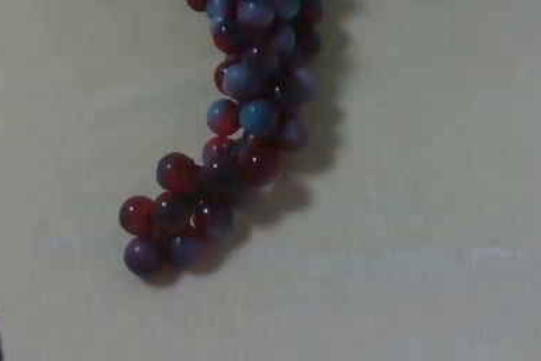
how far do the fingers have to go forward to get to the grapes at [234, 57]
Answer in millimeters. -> Looks like 314 millimeters.
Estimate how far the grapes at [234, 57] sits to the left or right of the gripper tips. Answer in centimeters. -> Close to 3.4 centimeters to the left.
